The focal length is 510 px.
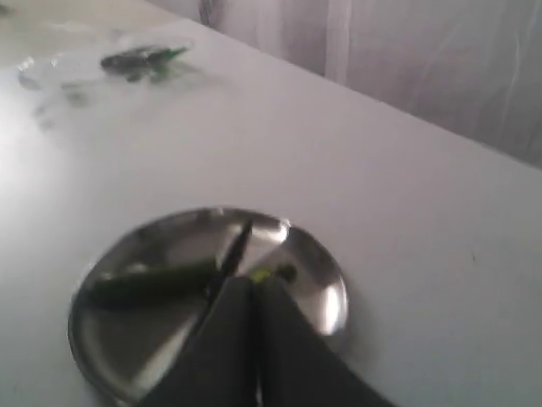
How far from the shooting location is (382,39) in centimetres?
92.0

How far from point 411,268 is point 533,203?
209 millimetres

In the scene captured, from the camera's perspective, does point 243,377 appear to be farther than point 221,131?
No

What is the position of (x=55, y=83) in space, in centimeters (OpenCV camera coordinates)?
(-37.7, -21.1, 88.4)

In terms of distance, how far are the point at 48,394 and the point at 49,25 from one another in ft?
3.11

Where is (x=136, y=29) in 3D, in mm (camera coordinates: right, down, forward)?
(-296, -383, 1111)

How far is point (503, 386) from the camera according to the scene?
448mm

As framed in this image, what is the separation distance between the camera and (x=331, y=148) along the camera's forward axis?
0.73 metres

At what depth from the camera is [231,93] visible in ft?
2.85

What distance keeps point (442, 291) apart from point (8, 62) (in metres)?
0.87

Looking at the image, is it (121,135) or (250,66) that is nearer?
(121,135)

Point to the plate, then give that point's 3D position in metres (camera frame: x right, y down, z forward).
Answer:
(326, 307), at (0.052, 0.096, 0.489)

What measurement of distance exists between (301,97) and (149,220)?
0.39 metres

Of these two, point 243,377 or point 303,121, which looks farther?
point 303,121

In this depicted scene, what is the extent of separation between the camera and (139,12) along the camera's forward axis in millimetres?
1211

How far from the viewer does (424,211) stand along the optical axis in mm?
624

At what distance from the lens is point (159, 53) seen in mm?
967

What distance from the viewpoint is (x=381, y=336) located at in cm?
48.1
